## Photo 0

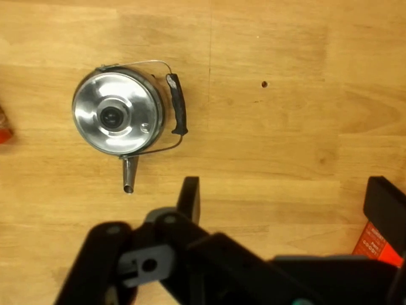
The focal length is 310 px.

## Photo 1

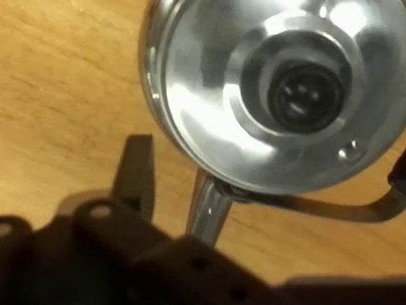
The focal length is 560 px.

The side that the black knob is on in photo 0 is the left.
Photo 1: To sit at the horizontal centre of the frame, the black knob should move left.
